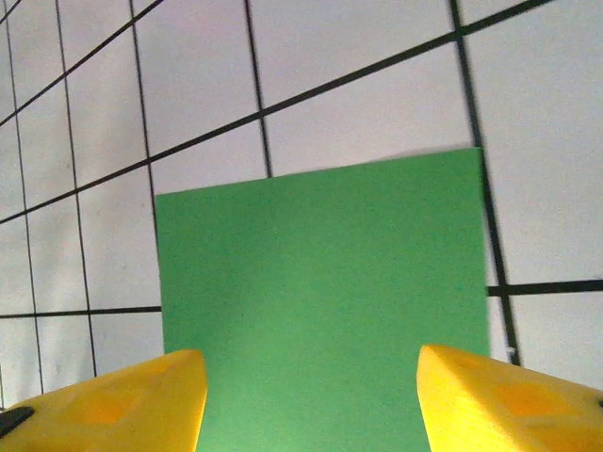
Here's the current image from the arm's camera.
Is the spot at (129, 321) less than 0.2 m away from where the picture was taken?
no

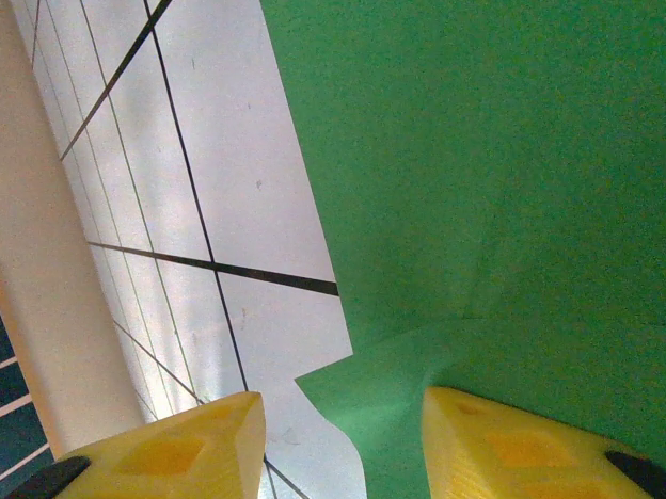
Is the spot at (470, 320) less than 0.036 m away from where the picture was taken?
no

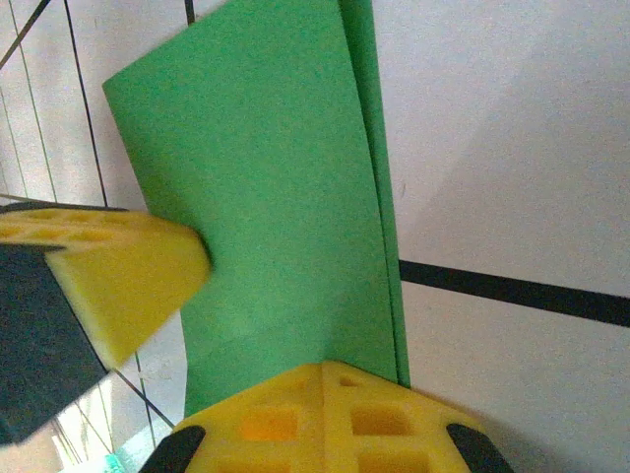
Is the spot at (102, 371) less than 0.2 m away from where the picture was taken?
yes

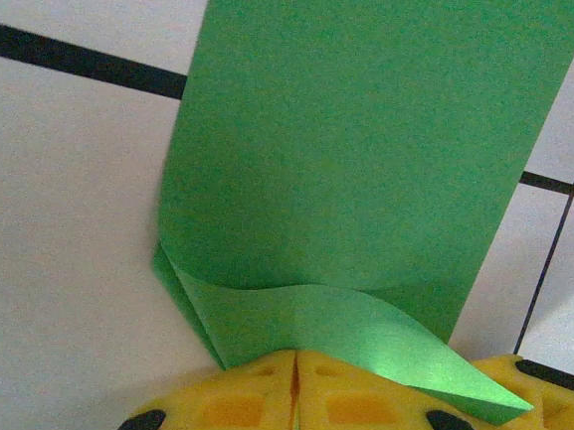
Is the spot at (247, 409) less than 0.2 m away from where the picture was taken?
yes

